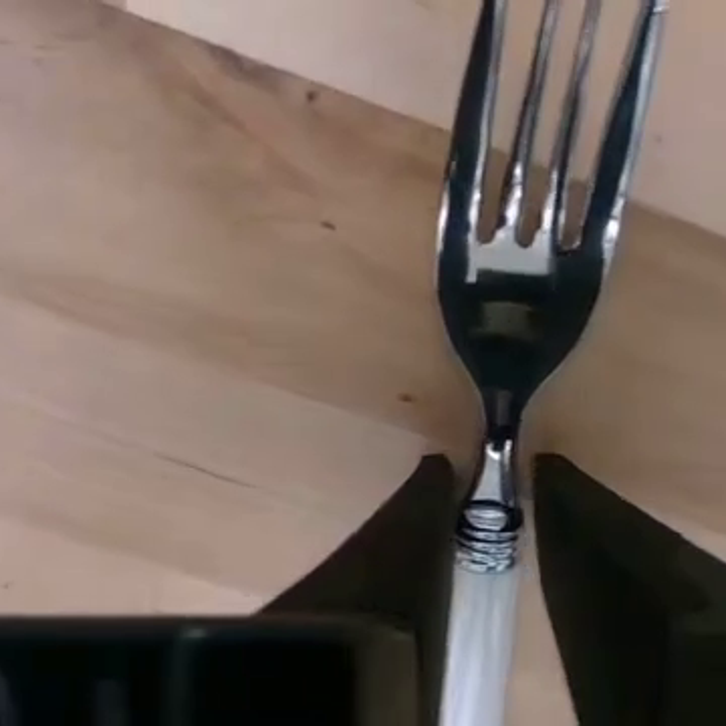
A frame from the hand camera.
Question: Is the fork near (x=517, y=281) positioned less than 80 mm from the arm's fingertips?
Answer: yes

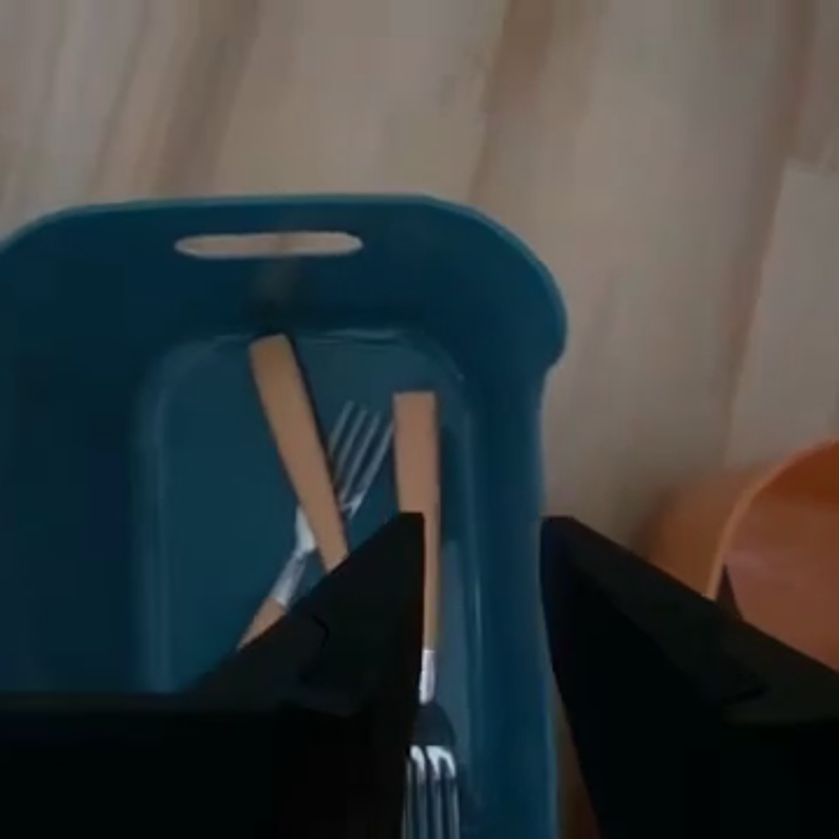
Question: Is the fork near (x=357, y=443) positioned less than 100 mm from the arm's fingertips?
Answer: no

